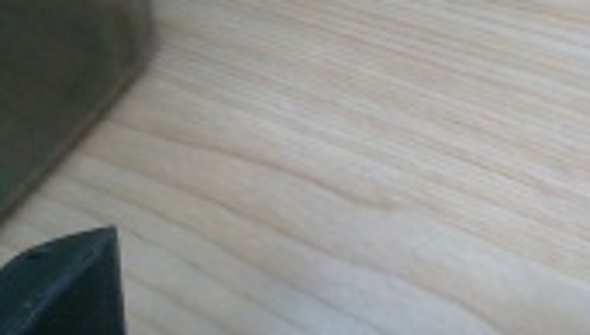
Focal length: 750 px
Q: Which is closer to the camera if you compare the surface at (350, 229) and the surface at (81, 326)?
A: The surface at (81, 326)
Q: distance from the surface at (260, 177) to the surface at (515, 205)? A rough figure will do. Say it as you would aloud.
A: Six centimetres
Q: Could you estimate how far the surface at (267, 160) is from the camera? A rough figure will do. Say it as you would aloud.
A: Seventeen centimetres
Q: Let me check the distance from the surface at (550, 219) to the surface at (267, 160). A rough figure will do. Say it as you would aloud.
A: Six centimetres
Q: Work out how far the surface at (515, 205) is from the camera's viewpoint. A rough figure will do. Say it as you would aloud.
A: Sixteen centimetres
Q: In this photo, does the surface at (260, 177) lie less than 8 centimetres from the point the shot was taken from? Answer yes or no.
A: No
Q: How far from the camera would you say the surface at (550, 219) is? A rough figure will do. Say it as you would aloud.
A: Sixteen centimetres
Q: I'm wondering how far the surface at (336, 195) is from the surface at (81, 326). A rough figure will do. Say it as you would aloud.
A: Nine centimetres
